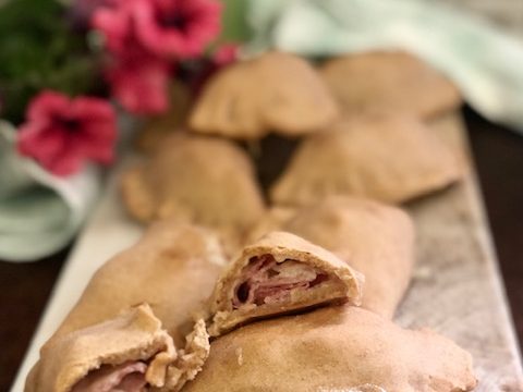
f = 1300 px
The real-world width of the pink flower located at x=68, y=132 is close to 7 cm.
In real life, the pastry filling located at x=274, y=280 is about 5 cm long.
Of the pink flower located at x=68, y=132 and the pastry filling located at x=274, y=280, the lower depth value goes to the pastry filling.
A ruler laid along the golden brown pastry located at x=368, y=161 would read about 12 cm.
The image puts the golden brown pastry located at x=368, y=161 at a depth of 88 cm.
